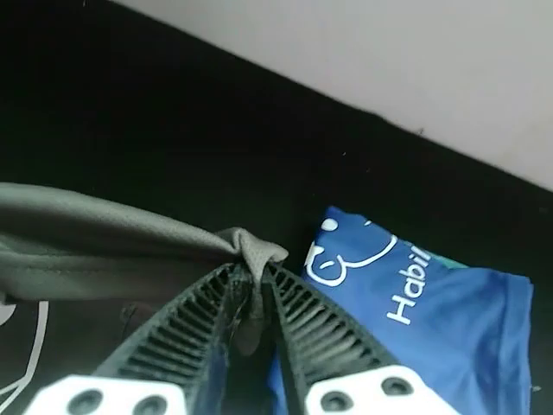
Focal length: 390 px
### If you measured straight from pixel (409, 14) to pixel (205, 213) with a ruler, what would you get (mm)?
211 mm

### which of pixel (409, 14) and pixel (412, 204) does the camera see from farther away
pixel (412, 204)

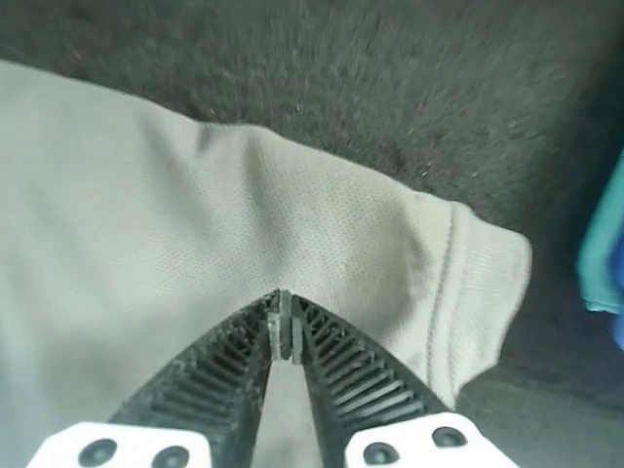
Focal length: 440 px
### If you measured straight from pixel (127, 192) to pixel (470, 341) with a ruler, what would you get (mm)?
133 mm

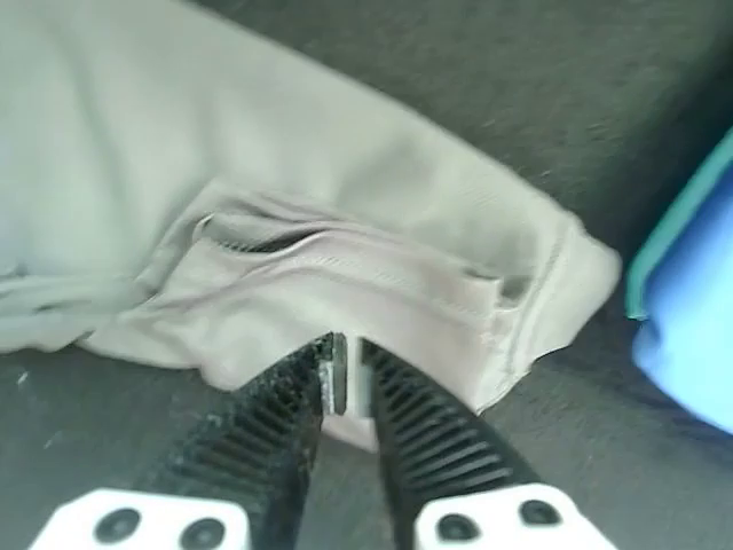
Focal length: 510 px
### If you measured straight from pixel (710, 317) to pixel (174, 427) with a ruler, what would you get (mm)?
206 mm

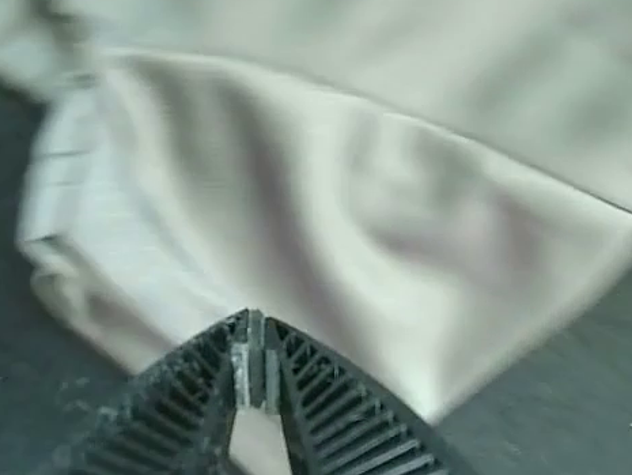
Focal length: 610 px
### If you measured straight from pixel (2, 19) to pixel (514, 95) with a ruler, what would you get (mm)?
125 mm

